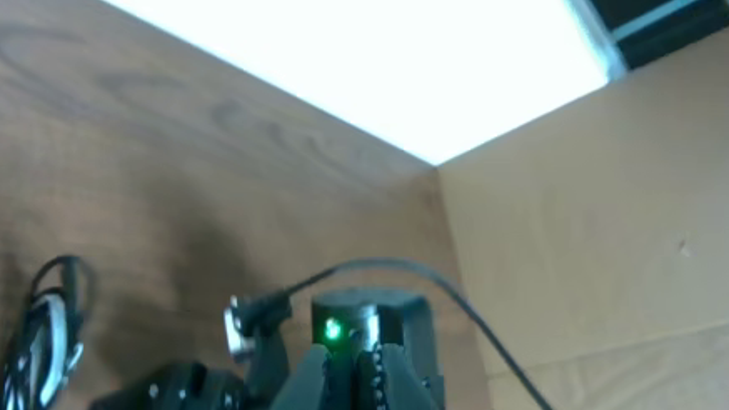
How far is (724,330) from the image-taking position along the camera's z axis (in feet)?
2.50

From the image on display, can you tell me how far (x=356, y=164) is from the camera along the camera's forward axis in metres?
0.85

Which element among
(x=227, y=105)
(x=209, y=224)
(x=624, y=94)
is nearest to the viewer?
(x=209, y=224)

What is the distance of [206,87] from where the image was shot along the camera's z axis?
0.63 metres

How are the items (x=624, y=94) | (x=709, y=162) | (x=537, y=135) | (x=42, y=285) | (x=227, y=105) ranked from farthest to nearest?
(x=537, y=135)
(x=624, y=94)
(x=709, y=162)
(x=227, y=105)
(x=42, y=285)

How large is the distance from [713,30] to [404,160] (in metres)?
0.53

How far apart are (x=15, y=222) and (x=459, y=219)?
774 millimetres

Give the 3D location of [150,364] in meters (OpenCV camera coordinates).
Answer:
(-0.182, 0.135, 0.461)

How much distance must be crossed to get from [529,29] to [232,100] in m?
0.42

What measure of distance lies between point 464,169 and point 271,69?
478 millimetres

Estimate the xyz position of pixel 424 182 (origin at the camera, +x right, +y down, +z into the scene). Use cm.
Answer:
(11.3, -4.3, 103.2)

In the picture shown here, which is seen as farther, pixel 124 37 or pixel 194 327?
pixel 124 37

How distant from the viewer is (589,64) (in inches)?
33.86

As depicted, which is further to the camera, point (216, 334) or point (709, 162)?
point (709, 162)

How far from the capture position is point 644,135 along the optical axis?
0.86m

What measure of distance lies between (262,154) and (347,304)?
0.41 metres

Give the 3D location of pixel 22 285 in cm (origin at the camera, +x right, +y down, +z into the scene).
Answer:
(-25.4, 6.0, 39.7)

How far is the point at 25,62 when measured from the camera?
0.46 metres

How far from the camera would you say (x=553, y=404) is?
88.4 cm

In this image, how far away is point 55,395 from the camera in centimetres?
38.2

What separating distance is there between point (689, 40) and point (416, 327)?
2.637 feet

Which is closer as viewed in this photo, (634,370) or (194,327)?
(194,327)

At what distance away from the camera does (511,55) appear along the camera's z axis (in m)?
0.80
